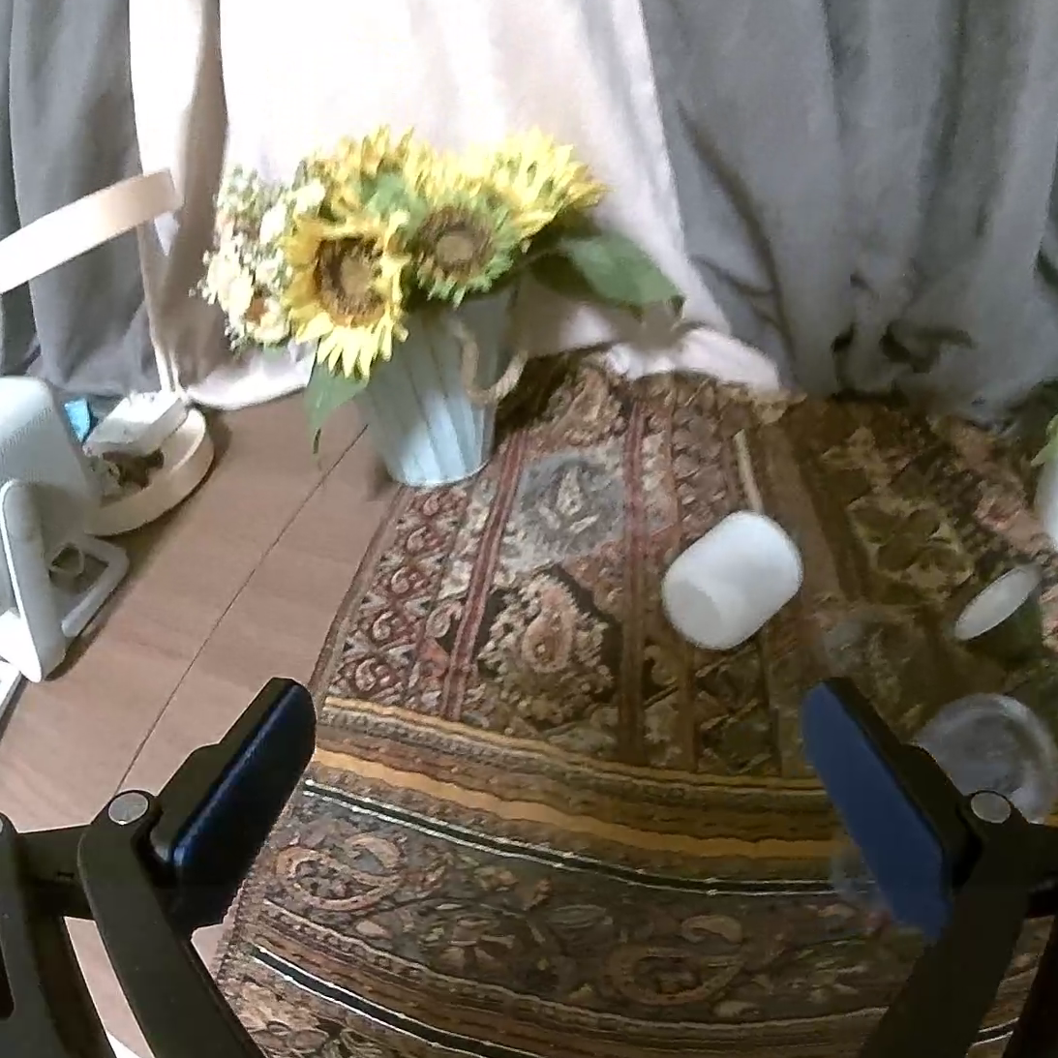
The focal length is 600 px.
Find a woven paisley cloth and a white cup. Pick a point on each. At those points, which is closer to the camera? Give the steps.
Woven paisley cloth: at (541, 880), depth ≈ 24.7 cm
White cup: at (740, 574), depth ≈ 33.0 cm
Comparison: 24.7 < 33.0
Closer: woven paisley cloth
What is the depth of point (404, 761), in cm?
29.6
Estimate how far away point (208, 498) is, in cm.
47.4
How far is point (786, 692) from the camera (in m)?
0.327
